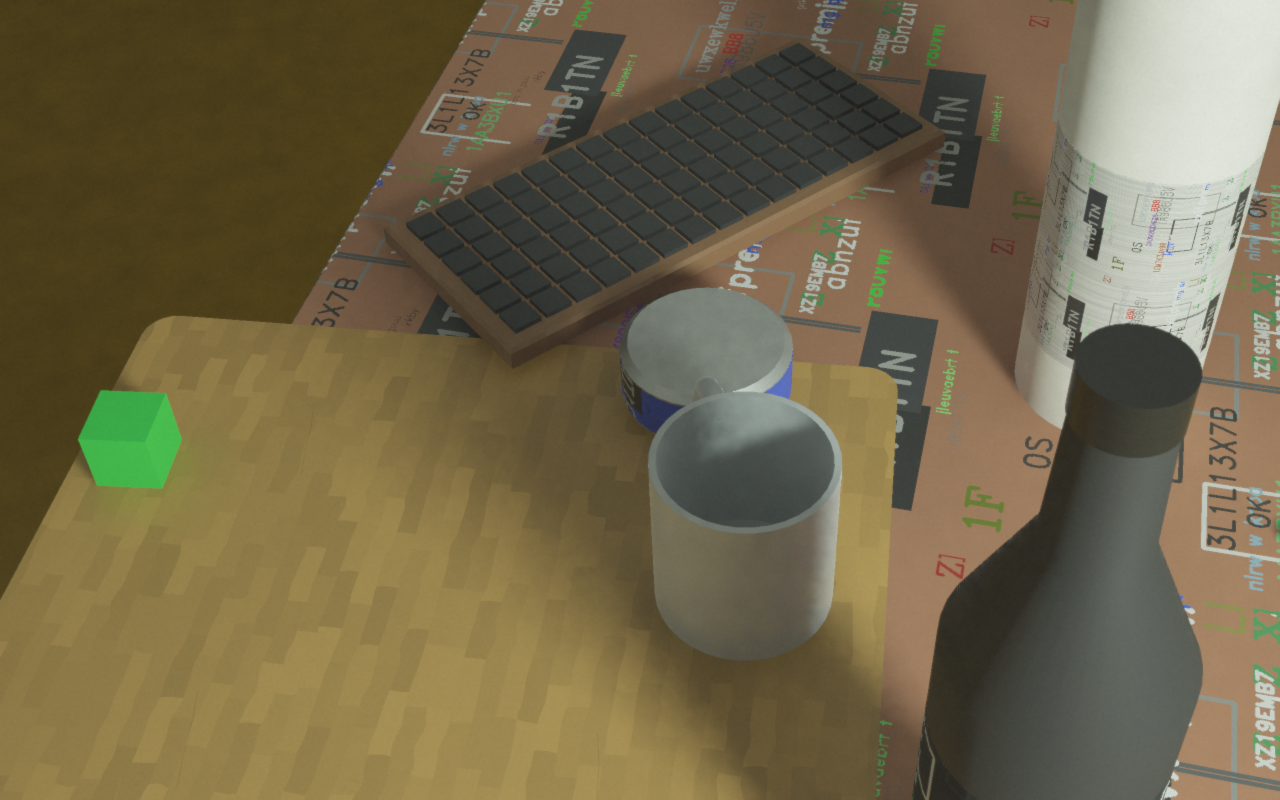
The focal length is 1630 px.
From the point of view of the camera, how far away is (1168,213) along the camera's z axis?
0.687 meters

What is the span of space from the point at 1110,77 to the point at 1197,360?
29.6 centimetres

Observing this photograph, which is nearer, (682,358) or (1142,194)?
(1142,194)

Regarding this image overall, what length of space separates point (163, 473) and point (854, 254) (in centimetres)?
38.1

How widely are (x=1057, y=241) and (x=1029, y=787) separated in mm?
333

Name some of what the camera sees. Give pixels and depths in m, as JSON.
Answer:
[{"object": "block", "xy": [130, 439], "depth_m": 0.766}, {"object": "can", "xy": [700, 348], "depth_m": 0.792}]

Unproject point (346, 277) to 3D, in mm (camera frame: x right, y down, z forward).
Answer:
(-161, -67, 894)

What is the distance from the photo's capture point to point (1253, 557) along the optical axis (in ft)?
2.404

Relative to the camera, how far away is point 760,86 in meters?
0.978

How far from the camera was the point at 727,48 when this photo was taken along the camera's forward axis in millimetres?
1039

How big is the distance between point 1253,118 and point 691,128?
0.366m

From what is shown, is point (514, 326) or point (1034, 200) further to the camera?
point (1034, 200)

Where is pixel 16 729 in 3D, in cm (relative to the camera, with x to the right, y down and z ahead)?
(-26.5, 14.0, 69.2)

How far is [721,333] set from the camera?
0.799 metres

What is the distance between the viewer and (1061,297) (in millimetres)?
746

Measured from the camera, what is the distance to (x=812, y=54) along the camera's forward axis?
3.281ft

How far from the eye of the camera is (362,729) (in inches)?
26.99

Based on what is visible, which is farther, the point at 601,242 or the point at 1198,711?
the point at 601,242
